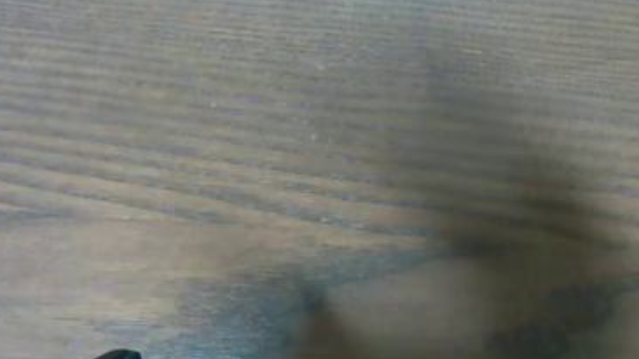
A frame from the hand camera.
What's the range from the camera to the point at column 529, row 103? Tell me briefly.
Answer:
The distance between the lens and the point at column 529, row 103 is 20.3 cm.
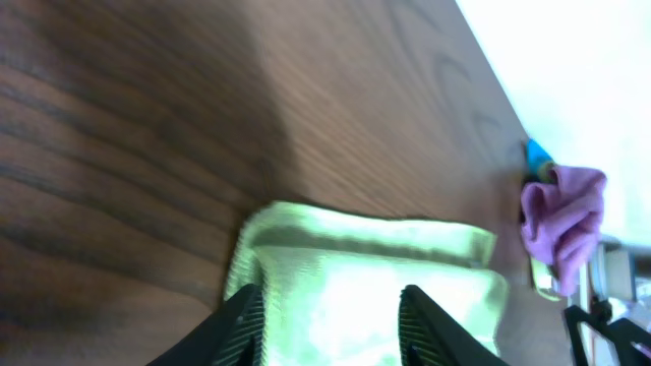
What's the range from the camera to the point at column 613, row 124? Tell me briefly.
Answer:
The distance between the lens and the point at column 613, row 124 is 55.7 cm.
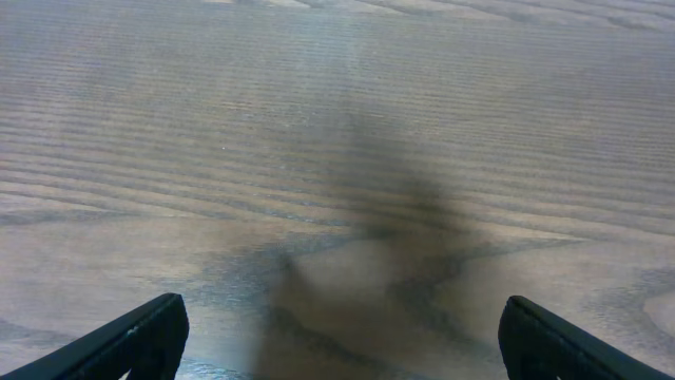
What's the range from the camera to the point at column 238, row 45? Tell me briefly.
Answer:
The distance between the lens and the point at column 238, row 45 is 24.8 cm.
